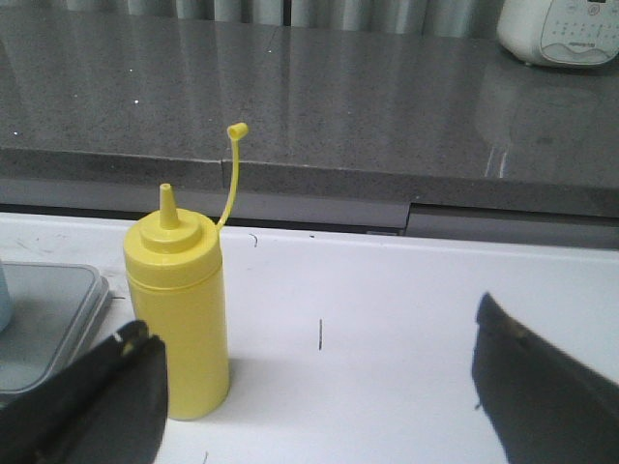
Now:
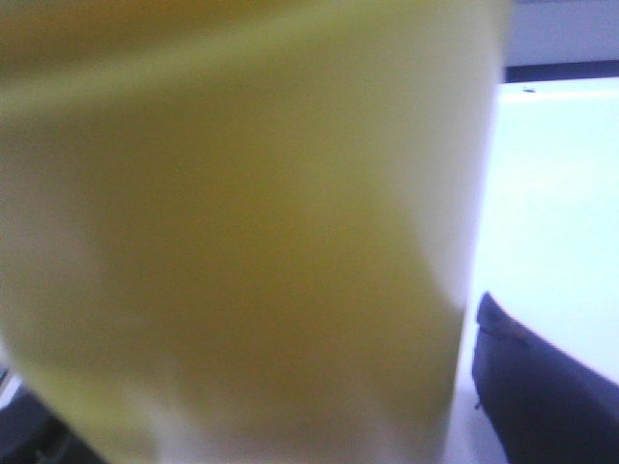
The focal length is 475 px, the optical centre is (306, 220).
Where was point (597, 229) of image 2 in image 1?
[316, 304]
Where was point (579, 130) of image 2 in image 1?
[328, 258]
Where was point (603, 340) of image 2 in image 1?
[300, 346]
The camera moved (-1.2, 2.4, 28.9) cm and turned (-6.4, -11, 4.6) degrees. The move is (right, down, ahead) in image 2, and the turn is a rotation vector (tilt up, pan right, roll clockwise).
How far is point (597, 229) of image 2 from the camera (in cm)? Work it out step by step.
In image 1: (316, 304)
Lens distortion: small
With the camera's turn undone = (316, 304) rotated by (6.4, 11, -4.6) degrees = (413, 247)
Shift in x = 413 - 597 = -184 px
Pixels from centre = 413 - 306 = 107 px
Depth = (focal length * move right - pixels from centre * move ahead) / shift = (475 * (-1.2) - 107 * 28.9) / (-184) = (-570 - 3092.3) / (-184) = -3662.3 / (-184) = 19.9 cm
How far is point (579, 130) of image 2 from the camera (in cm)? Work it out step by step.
In image 1: (328, 258)
Lens distortion: small
With the camera's turn undone = (328, 258) rotated by (6.4, 11, -4.6) degrees = (422, 199)
Shift in x = 422 - 579 = -157 px
Pixels from centre = 422 - 306 = 116 px
Depth = (focal length * move right - pixels from centre * move ahead) / shift = (475 * (-1.2) - 116 * 28.9) / (-157) = (-570 - 3352.4) / (-157) = -3922.4 / (-157) = 25.0 cm
